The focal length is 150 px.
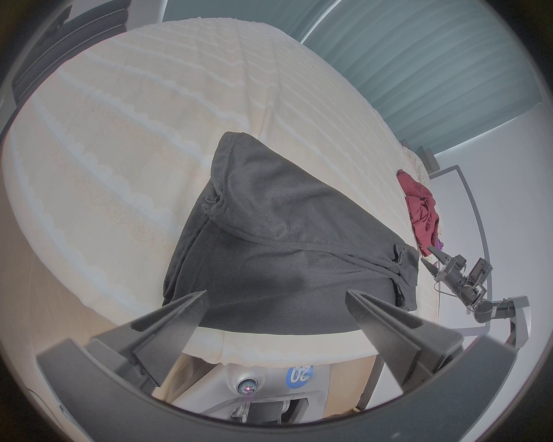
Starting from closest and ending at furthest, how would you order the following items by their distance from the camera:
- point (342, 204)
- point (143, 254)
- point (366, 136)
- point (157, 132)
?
1. point (143, 254)
2. point (157, 132)
3. point (342, 204)
4. point (366, 136)

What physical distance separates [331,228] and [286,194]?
8.3 cm

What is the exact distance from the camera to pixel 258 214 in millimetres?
146

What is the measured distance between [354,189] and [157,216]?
0.317m

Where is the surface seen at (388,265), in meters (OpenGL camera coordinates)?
(0.233, -0.091, -0.257)

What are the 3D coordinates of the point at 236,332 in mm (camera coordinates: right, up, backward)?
(-37, -104, -116)

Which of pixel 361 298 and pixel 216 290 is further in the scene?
pixel 216 290

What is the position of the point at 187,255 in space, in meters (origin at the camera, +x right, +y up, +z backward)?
(-0.071, -0.028, -0.109)

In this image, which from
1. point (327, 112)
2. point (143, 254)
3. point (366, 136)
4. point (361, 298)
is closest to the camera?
point (361, 298)

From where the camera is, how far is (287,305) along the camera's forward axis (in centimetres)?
14.1

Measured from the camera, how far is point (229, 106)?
6.74 inches

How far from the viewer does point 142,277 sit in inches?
3.59

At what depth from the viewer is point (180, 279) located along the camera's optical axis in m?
0.101

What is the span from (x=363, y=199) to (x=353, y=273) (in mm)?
164

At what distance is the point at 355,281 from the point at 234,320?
0.596ft

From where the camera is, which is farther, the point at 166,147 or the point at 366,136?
the point at 366,136

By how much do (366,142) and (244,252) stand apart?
52.7cm

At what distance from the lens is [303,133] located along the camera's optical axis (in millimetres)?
240

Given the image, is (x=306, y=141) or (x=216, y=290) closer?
(x=216, y=290)

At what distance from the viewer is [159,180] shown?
11.5cm

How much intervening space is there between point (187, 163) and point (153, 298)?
0.419ft

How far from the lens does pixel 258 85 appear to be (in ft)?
0.702

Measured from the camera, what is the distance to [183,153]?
13.1cm
